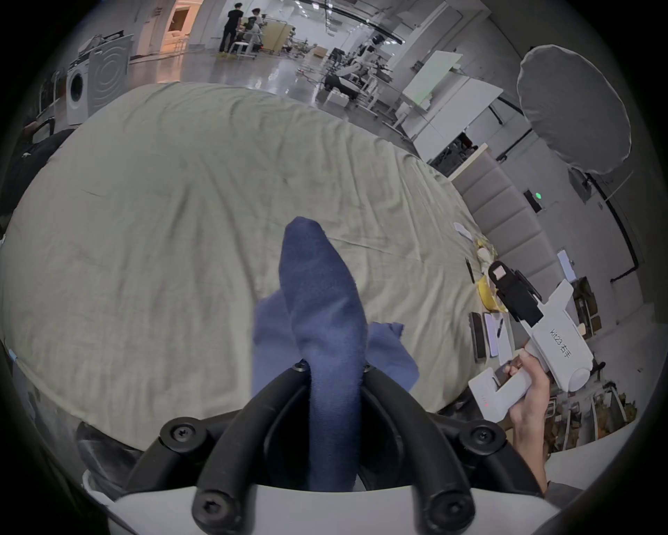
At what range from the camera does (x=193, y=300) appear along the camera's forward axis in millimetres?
216

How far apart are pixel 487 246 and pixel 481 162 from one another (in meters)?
0.614

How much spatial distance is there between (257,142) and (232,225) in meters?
0.277

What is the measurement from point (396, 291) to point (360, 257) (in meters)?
0.104

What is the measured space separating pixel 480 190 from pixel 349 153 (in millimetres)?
878

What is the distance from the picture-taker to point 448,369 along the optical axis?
14.84 inches

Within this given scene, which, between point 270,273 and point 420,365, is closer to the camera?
point 270,273

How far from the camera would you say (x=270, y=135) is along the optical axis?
449 millimetres

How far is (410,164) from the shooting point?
829 millimetres

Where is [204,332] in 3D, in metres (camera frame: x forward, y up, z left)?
(0.208, -0.081, 0.164)

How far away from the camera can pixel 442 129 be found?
7.187 feet

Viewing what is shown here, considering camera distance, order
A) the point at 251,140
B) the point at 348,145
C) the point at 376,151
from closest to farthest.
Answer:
the point at 251,140, the point at 348,145, the point at 376,151

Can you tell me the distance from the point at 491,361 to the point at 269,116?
1.100 metres

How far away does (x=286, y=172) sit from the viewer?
40.2 cm

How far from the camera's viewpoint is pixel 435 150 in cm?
228.7

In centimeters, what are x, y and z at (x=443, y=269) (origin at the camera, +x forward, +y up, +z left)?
(53.4, -0.3, -32.7)

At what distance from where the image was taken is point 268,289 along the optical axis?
27.5 cm

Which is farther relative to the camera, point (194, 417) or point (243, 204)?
point (243, 204)

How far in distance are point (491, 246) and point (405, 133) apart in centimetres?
358.0

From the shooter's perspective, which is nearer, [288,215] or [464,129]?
[288,215]

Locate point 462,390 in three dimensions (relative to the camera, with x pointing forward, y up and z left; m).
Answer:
(0.369, -0.309, -0.325)

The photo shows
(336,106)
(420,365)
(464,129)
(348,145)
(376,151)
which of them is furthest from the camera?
(336,106)

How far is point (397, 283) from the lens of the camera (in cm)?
40.9
